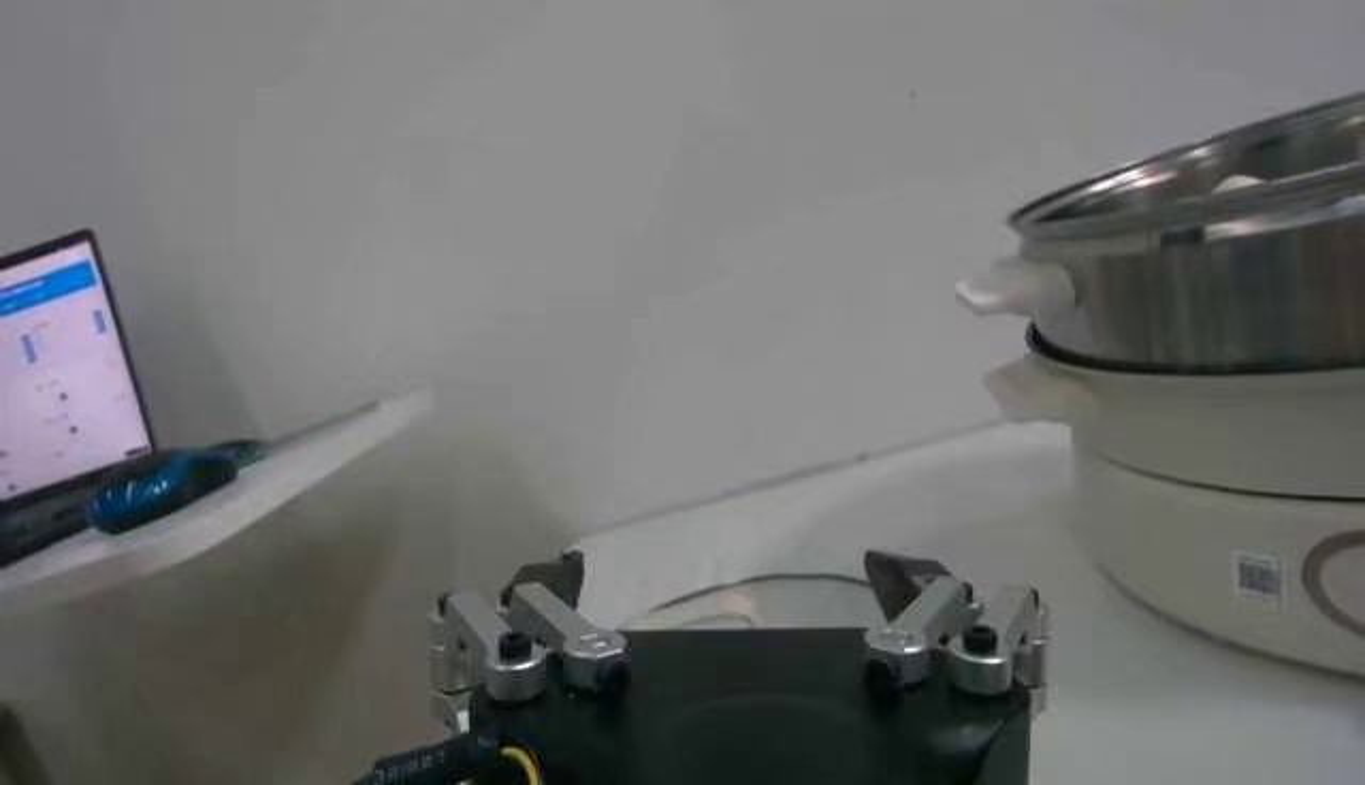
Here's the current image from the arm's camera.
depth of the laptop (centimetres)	71.2
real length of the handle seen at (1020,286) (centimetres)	6.3
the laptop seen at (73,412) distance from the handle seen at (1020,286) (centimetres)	88.0
